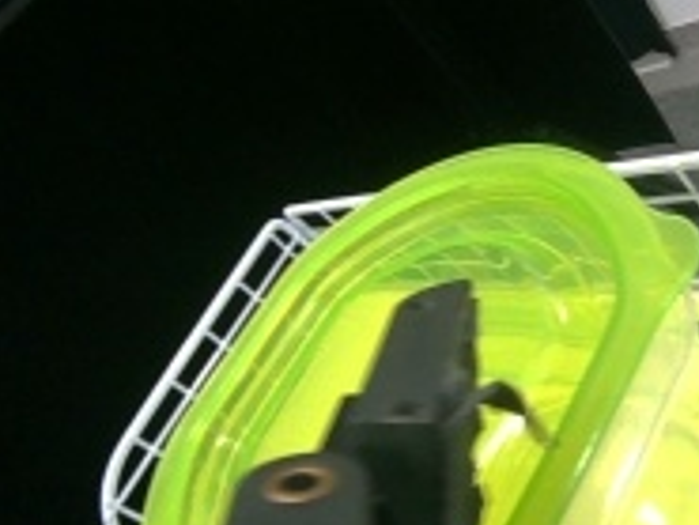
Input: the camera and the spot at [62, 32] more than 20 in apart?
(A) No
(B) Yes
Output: B
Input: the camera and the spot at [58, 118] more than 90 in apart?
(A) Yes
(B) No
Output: B
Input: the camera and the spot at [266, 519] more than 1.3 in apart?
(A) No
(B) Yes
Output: B
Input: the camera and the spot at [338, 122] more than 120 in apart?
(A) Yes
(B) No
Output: B
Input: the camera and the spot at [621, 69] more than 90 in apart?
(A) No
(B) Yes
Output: A
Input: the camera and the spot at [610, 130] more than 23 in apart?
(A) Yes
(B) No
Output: A
